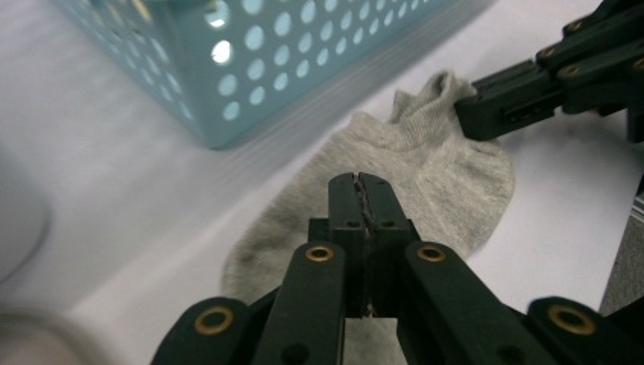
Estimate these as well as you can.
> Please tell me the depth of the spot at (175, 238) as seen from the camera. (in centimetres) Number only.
13.6
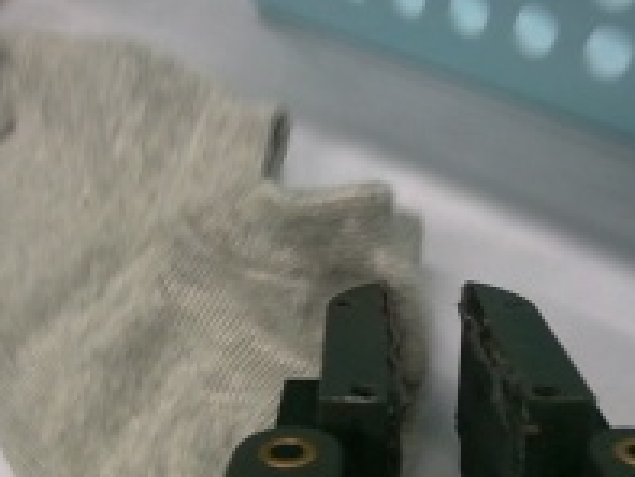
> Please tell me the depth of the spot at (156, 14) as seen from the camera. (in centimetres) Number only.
20.8
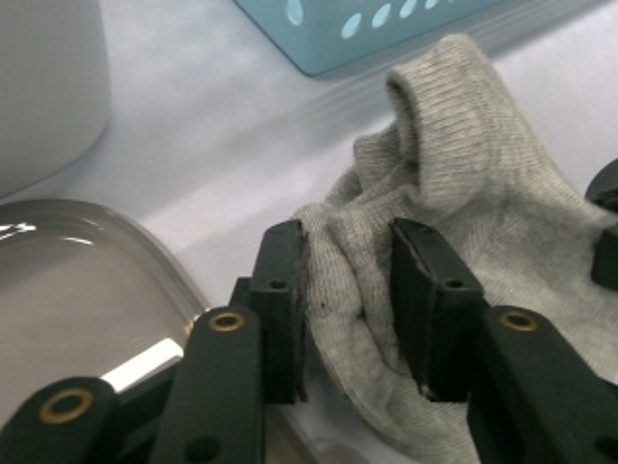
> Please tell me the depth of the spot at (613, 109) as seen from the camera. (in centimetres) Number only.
19.6
